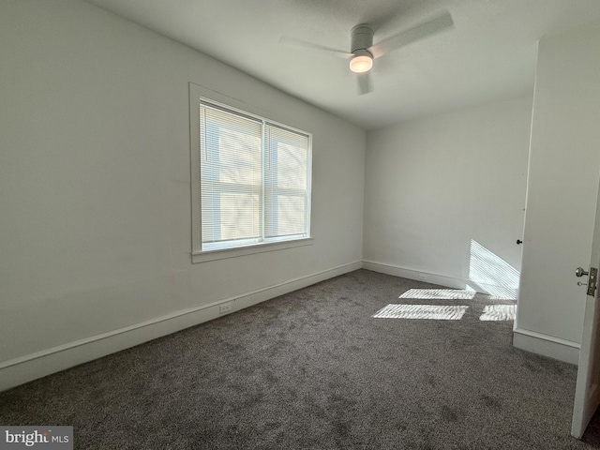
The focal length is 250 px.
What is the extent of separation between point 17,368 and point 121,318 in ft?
1.97

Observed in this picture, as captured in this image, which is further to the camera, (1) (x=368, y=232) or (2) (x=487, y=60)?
(1) (x=368, y=232)

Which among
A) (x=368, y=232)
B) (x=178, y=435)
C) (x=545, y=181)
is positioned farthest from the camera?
(x=368, y=232)

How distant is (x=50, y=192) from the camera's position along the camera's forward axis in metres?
1.74

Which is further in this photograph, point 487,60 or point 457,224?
point 457,224

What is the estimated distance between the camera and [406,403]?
1.55 meters

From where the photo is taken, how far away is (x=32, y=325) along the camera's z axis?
5.63ft

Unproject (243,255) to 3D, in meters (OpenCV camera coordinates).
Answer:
(-0.66, 0.35, 2.92)

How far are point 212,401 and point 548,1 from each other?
11.4 feet

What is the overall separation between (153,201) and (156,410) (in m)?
1.56

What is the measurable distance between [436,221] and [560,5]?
2.69 m

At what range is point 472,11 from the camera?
1.83 meters

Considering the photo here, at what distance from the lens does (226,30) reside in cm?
208

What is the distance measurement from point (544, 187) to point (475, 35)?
4.51 feet

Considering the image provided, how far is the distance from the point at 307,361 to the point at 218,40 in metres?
2.82

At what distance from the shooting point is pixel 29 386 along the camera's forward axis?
1.66 m

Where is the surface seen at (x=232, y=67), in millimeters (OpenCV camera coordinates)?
(-710, -1673, 2656)

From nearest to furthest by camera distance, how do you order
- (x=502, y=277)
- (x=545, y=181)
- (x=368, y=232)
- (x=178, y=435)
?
(x=178, y=435) < (x=545, y=181) < (x=502, y=277) < (x=368, y=232)

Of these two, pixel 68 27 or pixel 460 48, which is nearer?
pixel 68 27

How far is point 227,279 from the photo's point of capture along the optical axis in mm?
2783

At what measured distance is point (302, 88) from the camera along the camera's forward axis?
3098 mm

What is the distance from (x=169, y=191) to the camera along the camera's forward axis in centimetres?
230

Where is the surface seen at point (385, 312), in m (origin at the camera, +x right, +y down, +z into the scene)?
(0.99, 1.02, 2.90)
